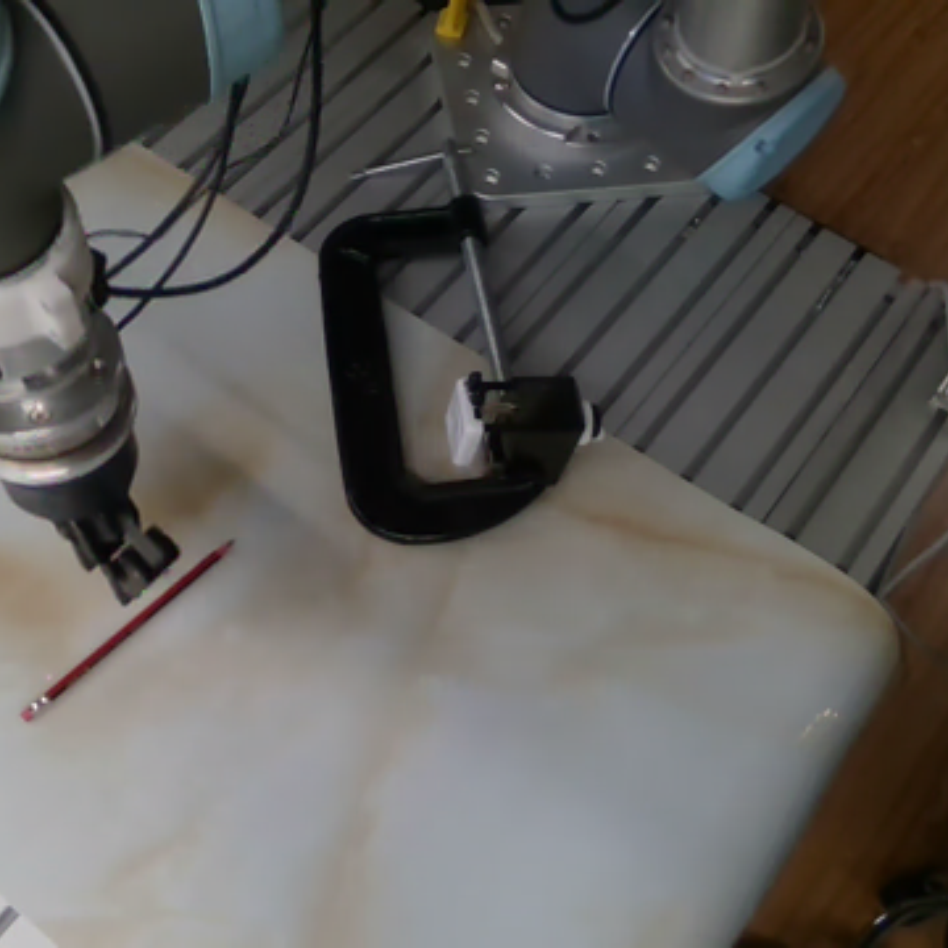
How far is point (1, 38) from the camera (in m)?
0.439
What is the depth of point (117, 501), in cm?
64.4
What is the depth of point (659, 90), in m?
0.879
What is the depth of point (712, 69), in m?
0.822
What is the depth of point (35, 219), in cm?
49.0
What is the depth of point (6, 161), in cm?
46.0
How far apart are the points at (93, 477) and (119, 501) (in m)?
0.032
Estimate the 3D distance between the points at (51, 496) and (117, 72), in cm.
22.9
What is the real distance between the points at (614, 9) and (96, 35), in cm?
55.9
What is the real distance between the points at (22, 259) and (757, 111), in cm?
56.9
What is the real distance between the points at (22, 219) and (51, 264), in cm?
3.1
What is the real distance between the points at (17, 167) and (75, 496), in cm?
20.3
